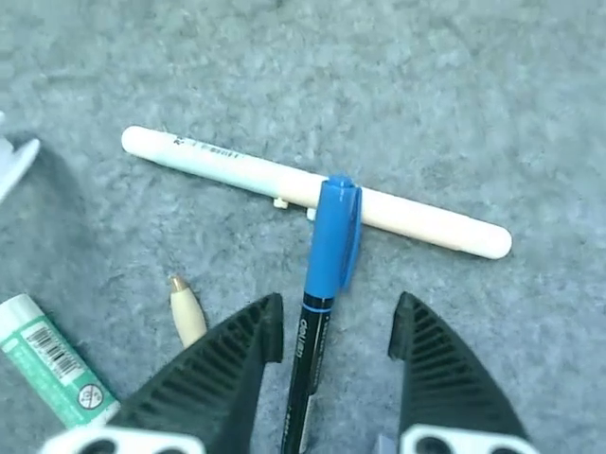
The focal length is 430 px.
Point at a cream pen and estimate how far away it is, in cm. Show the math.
Pixel: (187, 313)
Edge pixels: (173, 313), (200, 306)
Size in pixels = sqrt((200 - 173)^2 + (313 - 306)^2) = 28 px
Physical size: about 1.0 cm
Distance from the camera = focal length * physical size / size in pixels = 430 * 1.0 / 28 = 15.4 cm
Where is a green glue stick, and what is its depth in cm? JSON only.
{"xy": [47, 363], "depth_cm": 17.0}
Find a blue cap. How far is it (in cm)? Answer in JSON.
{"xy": [333, 237], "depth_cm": 13.8}
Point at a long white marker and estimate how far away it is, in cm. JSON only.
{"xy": [228, 170], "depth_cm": 15.3}
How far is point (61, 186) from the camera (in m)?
0.176
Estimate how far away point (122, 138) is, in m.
0.161
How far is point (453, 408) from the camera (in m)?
0.083
